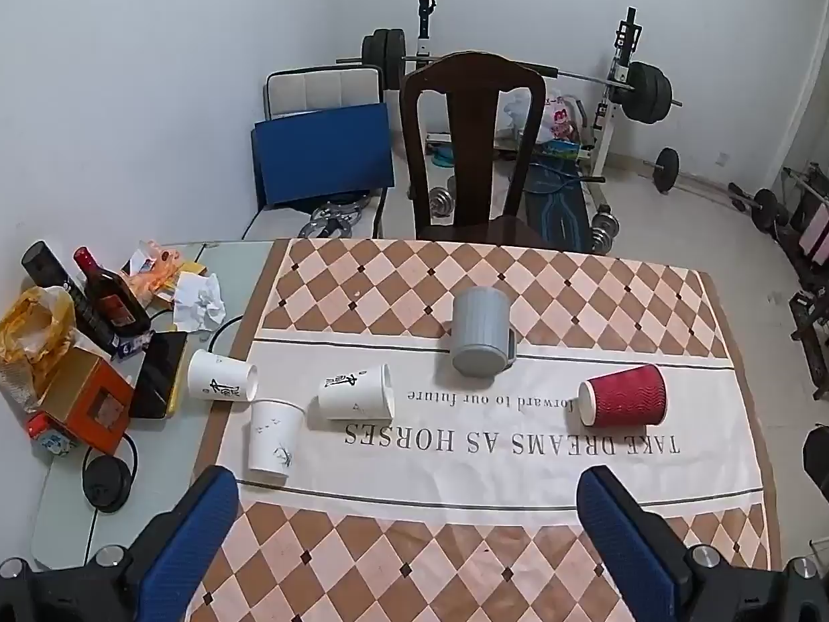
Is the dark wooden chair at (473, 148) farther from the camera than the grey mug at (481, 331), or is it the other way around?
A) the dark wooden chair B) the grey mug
A
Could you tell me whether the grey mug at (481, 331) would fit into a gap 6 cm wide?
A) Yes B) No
B
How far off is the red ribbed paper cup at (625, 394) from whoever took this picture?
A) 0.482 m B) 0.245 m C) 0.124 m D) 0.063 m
A
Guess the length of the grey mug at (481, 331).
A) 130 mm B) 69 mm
A
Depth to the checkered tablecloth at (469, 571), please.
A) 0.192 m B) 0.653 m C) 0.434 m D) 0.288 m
C
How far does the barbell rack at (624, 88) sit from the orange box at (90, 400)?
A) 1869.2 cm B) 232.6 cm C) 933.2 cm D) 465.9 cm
B
